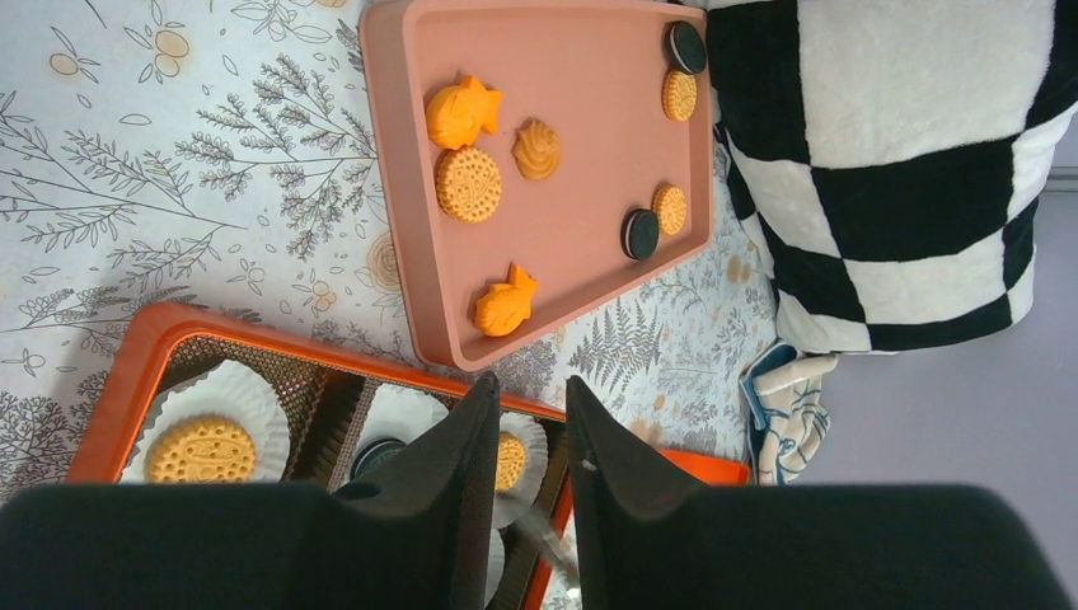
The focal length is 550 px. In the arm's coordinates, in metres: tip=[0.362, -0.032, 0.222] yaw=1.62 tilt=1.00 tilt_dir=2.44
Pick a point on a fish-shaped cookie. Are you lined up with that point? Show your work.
Fish-shaped cookie: pixel (504, 305)
Spot straight below the gripper: (250, 288)
Offset right in the image ≈ 0.151 m
Offset up in the image ≈ -0.026 m
Image right, in the arm's axes = (cos(yaw), sin(yaw)) = (cos(1.62), sin(1.62)) = (-0.049, 0.999)
Image up, in the arm's axes = (-sin(yaw), cos(yaw)) = (-0.999, -0.049)
Move = offset right * image right + offset up * image up = 0.151 * (-0.049, 0.999) + (-0.026) * (-0.999, -0.049) = (0.019, 0.152) m
Goal = tip + move = (0.362, -0.032) + (0.019, 0.152) = (0.381, 0.120) m
Length of the move = sqrt(0.019^2 + 0.152^2) = 0.153 m
Lined up (within 0.02 m)? 0.153 >= 0.02, so no
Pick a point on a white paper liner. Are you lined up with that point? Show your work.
White paper liner: pixel (230, 394)
Spot straight below the gripper: (250, 288)
Offset right in the image ≈ -0.017 m
Offset up in the image ≈ -0.054 m
Image right, in the arm's axes = (cos(yaw), sin(yaw)) = (cos(1.62), sin(1.62)) = (-0.049, 0.999)
Image up, in the arm's axes = (-sin(yaw), cos(yaw)) = (-0.999, -0.049)
Move = offset right * image right + offset up * image up = -0.017 * (-0.049, 0.999) + (-0.054) * (-0.999, -0.049) = (0.055, -0.014) m
Goal = tip + move = (0.362, -0.032) + (0.055, -0.014) = (0.417, -0.046) m
Length of the move = sqrt(0.055^2 + (-0.014)^2) = 0.057 m
Lined up (within 0.02 m)? 0.057 >= 0.02, so no
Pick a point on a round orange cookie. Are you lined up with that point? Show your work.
Round orange cookie: pixel (469, 177)
Spot straight below the gripper: (250, 288)
Offset right in the image ≈ 0.126 m
Offset up in the image ≈ 0.060 m
Image right, in the arm's axes = (cos(yaw), sin(yaw)) = (cos(1.62), sin(1.62)) = (-0.049, 0.999)
Image up, in the arm's axes = (-sin(yaw), cos(yaw)) = (-0.999, -0.049)
Move = offset right * image right + offset up * image up = 0.126 * (-0.049, 0.999) + 0.060 * (-0.999, -0.049) = (-0.066, 0.123) m
Goal = tip + move = (0.362, -0.032) + (-0.066, 0.123) = (0.296, 0.091) m
Length of the move = sqrt((-0.066)^2 + 0.123^2) = 0.140 m
Lined up (within 0.02 m)? 0.140 >= 0.02, so no
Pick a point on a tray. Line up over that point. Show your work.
Tray: pixel (571, 57)
Spot straight below the gripper: (250, 288)
Offset right in the image ≈ 0.232 m
Offset up in the image ≈ 0.150 m
Image right, in the arm's axes = (cos(yaw), sin(yaw)) = (cos(1.62), sin(1.62)) = (-0.049, 0.999)
Image up, in the arm's axes = (-sin(yaw), cos(yaw)) = (-0.999, -0.049)
Move = offset right * image right + offset up * image up = 0.232 * (-0.049, 0.999) + 0.150 * (-0.999, -0.049) = (-0.161, 0.224) m
Goal = tip + move = (0.362, -0.032) + (-0.161, 0.224) = (0.201, 0.192) m
Length of the move = sqrt((-0.161)^2 + 0.224^2) = 0.276 m
Lined up before the move (within 0.02 m)? 0.276 >= 0.02, so no
